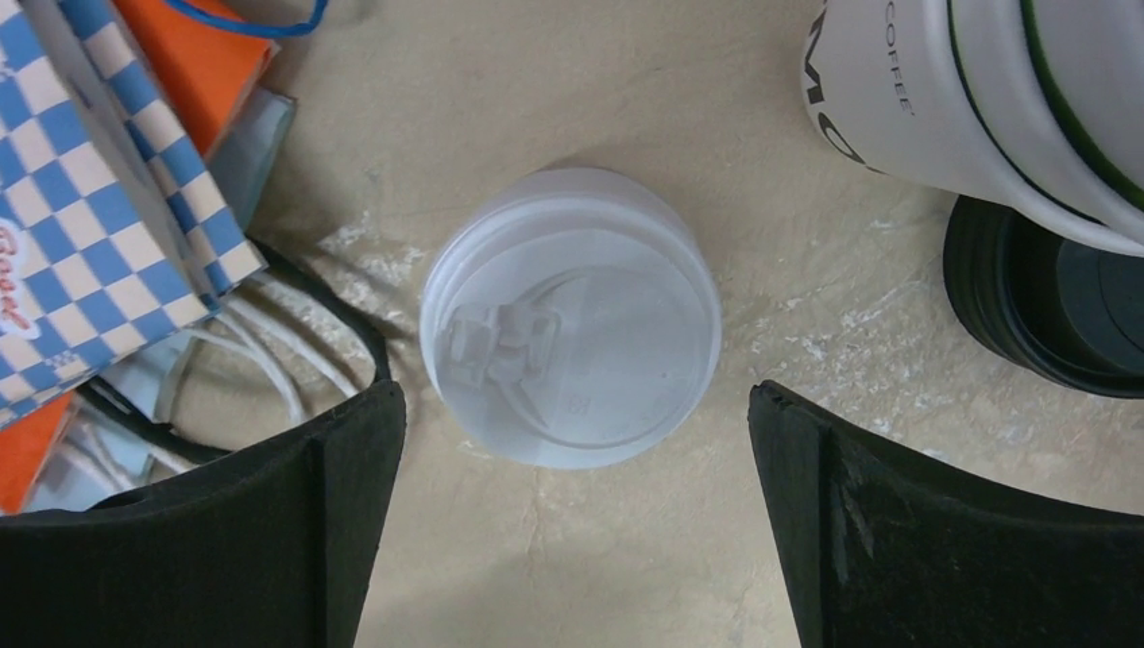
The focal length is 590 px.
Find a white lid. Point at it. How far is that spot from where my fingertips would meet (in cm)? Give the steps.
Where the fingertips would meet: pixel (576, 393), depth ≈ 15.0 cm
White lid: pixel (569, 338), depth ≈ 16.6 cm
Ahead = object depth - fingertip depth = 16.6 - 15.0 = 1.6 cm
Right of the fingertips ≈ -0.2 cm
Down from the fingertips ≈ -1.4 cm
Straight-line distance = √(ahead² + right² + down²) = √(1.6² + (-0.2)² + (-1.4)²) = 2.1 cm
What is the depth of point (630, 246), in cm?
15.4
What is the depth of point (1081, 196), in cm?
7.8
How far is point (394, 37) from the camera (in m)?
0.19
